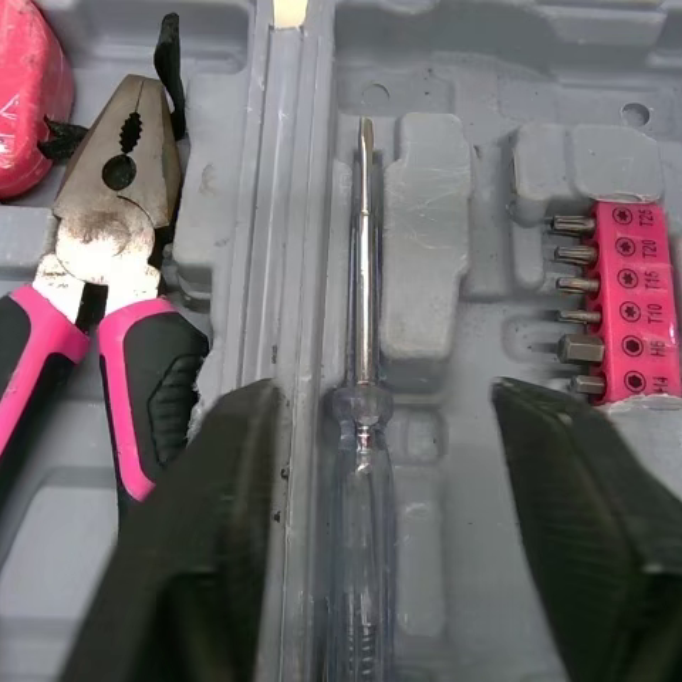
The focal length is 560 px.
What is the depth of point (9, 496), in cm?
11.0
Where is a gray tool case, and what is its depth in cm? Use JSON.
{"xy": [516, 110], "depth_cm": 14.8}
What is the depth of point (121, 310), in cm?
11.3
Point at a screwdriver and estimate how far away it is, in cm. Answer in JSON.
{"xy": [361, 635], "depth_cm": 10.3}
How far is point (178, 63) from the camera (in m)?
0.119
